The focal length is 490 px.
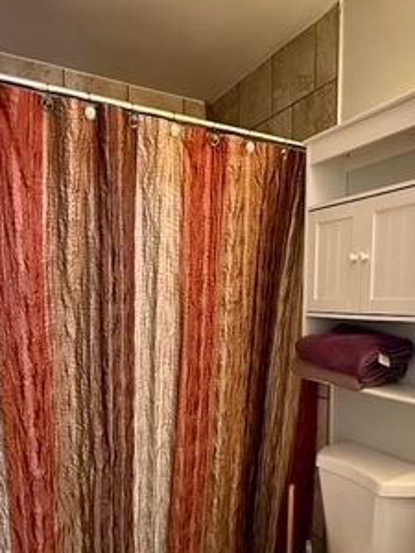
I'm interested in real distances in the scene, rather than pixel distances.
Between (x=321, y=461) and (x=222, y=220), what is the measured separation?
90 cm

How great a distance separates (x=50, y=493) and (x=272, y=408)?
841mm

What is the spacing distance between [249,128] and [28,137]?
3.69 ft

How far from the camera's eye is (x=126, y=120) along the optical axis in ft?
5.37

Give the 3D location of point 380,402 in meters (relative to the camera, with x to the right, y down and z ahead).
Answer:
(0.61, 0.44, 1.61)

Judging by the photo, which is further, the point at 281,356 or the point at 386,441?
the point at 281,356

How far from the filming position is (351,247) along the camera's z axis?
158 centimetres

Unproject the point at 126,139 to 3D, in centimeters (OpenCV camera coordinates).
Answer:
(-24, -40, 164)

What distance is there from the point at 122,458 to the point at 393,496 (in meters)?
0.87

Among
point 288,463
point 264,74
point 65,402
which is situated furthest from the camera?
point 264,74

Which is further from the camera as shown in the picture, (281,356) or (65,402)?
(281,356)

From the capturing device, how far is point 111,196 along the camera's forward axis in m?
1.62

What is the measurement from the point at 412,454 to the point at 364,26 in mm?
1436

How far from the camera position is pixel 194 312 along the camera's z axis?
1.72 meters

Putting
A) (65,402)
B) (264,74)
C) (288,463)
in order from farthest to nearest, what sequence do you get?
(264,74) > (288,463) > (65,402)

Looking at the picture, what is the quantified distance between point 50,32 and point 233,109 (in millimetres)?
818

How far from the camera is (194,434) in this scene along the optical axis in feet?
5.60

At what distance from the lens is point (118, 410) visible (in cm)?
159

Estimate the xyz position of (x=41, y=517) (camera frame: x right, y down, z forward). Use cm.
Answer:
(-52, 76, 148)

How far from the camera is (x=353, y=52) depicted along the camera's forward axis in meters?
1.83

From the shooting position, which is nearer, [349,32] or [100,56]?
[349,32]

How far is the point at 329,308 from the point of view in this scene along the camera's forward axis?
1.65 m

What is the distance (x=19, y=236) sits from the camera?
151 centimetres
